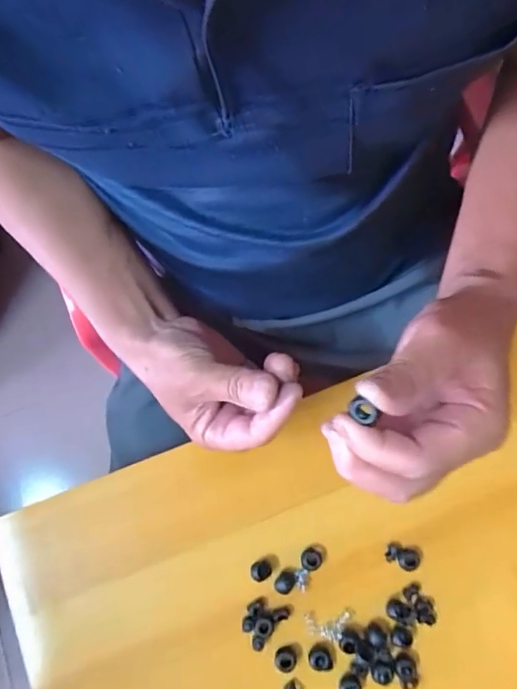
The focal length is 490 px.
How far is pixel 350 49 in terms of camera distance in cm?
21.7

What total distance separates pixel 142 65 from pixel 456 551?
0.39 metres

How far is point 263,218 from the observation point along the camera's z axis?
1.115ft

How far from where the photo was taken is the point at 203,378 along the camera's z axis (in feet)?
1.00

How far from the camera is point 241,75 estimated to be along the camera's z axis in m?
0.22

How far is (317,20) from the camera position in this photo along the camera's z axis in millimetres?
206

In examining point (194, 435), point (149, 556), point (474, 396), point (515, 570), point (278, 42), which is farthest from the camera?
point (149, 556)

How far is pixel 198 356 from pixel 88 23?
0.18 metres

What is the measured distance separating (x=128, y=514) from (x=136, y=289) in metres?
0.19

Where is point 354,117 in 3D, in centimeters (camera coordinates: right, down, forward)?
(4.9, -11.5, 24.8)

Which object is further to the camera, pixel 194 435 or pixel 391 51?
pixel 194 435

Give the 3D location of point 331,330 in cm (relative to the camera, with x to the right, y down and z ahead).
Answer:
(7.2, -1.4, 48.5)

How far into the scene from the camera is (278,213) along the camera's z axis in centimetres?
33.5

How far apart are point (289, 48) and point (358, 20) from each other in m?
0.03

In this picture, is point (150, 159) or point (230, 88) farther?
point (150, 159)

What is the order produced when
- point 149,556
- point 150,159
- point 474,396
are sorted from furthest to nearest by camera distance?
point 149,556
point 150,159
point 474,396

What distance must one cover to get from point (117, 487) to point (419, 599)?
0.836 ft

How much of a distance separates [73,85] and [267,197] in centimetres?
13.6

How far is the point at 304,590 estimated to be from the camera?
0.36 meters

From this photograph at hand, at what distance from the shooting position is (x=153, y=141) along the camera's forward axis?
0.849ft

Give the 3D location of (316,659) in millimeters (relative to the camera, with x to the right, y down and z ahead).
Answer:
(41, 221, 343)

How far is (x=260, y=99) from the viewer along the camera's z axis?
0.769 feet

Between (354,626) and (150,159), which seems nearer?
(150,159)
